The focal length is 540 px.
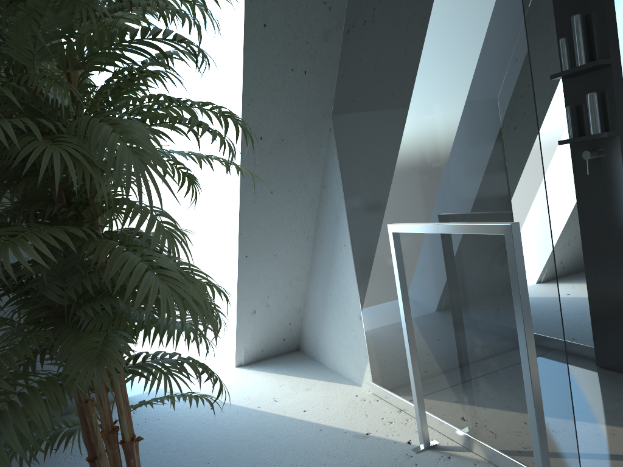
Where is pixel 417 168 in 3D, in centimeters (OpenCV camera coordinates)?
(39, -24, 198)

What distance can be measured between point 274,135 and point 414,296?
97cm

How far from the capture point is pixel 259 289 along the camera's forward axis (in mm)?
3072

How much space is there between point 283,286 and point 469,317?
147 centimetres

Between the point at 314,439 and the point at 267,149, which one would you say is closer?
the point at 314,439

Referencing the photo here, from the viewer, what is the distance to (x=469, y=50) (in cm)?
162

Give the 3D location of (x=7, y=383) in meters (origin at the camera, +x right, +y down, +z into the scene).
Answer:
(-0.55, 0.27, 0.98)

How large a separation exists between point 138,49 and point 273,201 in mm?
1487

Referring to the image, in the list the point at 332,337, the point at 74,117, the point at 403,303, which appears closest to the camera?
the point at 74,117

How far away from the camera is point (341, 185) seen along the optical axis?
101 inches

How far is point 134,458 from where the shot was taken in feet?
4.51

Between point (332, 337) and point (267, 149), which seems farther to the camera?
point (332, 337)

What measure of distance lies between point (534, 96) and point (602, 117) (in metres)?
1.09

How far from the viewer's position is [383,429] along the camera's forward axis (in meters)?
2.25

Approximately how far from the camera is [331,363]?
3086 millimetres

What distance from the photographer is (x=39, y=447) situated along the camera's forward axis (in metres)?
1.17

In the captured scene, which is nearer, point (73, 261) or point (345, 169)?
point (73, 261)

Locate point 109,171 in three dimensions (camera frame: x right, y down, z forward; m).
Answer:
(-0.35, -0.11, 0.95)

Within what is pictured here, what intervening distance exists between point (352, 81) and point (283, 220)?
2.78ft

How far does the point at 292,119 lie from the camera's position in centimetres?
247

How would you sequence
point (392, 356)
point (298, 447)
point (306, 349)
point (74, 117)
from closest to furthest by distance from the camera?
1. point (74, 117)
2. point (298, 447)
3. point (392, 356)
4. point (306, 349)

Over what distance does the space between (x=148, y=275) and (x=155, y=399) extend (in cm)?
67

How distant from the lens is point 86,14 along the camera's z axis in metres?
1.15
